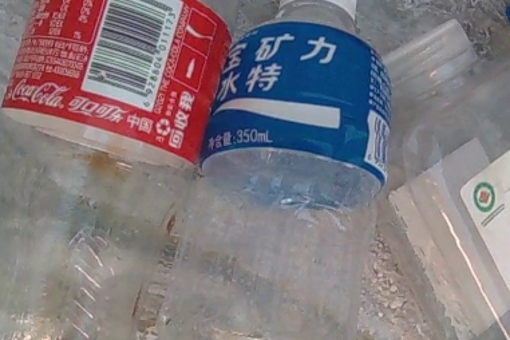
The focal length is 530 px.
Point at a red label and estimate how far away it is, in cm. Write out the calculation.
Pixel: (122, 55)
Edges: (27, 27), (218, 82)
Apparent size = √((218 − 27)² + (82 − 27)²) = 199 px
Real size ≈ 5.7 cm
Depth = focal length × real size / apparent size = 530 × 5.7 / 199 = 15.2 cm
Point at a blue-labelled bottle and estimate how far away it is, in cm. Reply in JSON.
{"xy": [259, 315], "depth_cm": 15.1}
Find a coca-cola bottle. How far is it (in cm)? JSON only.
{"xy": [98, 134], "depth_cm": 14.4}
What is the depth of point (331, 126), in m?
0.163
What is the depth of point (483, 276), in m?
0.199
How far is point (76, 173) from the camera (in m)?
0.198
